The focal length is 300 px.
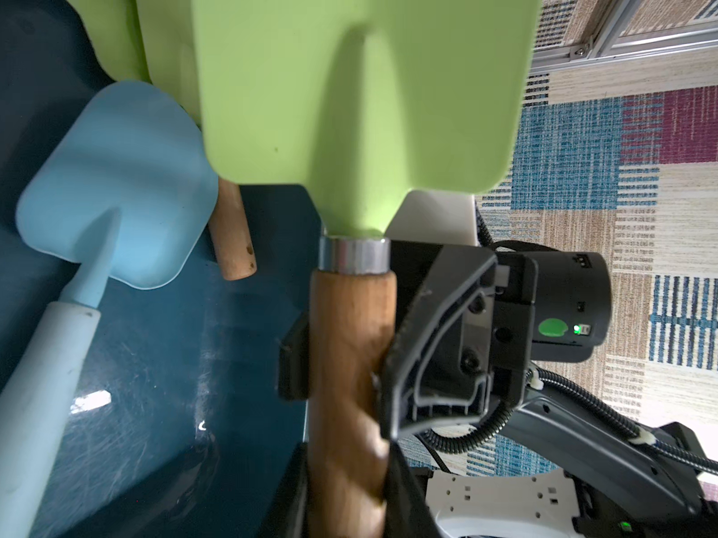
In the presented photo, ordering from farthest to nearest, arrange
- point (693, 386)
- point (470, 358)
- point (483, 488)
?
point (693, 386), point (483, 488), point (470, 358)

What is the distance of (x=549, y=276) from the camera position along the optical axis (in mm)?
188

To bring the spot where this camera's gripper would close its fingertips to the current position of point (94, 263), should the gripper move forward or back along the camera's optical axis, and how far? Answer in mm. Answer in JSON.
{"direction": "forward", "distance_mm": 23}

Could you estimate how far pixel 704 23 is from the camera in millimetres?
544

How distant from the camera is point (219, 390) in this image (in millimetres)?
201

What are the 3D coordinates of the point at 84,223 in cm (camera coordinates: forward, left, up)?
(11.5, 10.9, 1.7)

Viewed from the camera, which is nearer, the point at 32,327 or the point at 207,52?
the point at 207,52

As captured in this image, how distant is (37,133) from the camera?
0.368 ft

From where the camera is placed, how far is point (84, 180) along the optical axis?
11.2cm

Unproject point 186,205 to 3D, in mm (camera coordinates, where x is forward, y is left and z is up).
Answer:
(143, 84, 29)

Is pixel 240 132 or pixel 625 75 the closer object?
pixel 240 132

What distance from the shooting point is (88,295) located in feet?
0.393

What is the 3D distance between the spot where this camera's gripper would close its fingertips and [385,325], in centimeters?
4.1

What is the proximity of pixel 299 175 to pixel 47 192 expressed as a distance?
10.5cm

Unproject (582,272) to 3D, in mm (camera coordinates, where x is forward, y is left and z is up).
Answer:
(186, -135, -2)

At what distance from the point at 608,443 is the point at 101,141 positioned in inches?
14.87

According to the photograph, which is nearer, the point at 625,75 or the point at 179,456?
the point at 179,456

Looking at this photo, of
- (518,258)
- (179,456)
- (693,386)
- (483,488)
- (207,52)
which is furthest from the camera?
(693,386)

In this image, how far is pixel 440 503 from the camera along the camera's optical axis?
390 mm

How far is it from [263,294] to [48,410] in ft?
0.360

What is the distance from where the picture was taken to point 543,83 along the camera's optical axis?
632 millimetres

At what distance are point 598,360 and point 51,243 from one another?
0.800 m

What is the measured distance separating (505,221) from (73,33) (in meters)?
0.703

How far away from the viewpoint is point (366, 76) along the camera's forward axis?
6.2cm

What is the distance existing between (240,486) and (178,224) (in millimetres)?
155

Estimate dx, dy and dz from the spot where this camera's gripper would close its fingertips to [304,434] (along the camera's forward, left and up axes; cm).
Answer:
(9.5, 3.2, -5.0)

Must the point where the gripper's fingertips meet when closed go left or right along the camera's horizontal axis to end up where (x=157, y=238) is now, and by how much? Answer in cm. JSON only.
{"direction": "left", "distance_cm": 9.0}
